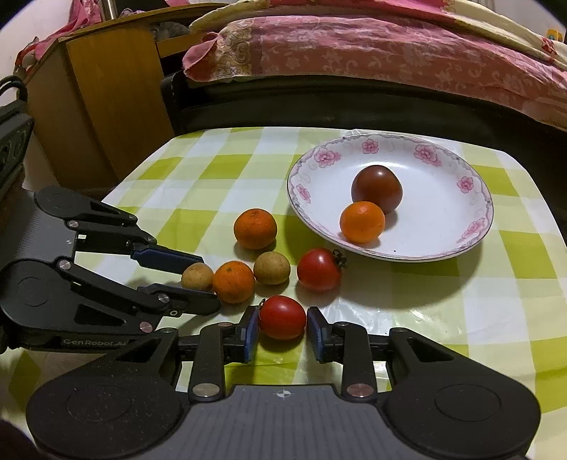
Between the surface at (277, 68) and the surface at (441, 51), the nearer to the camera turns out to be the surface at (441, 51).
The depth at the surface at (240, 325) is eleven centimetres.
In this image, the depth of the surface at (202, 178) is roughly thirty centimetres.
The range offset of the surface at (452, 124) beyond the surface at (144, 332) is seventeen centimetres.
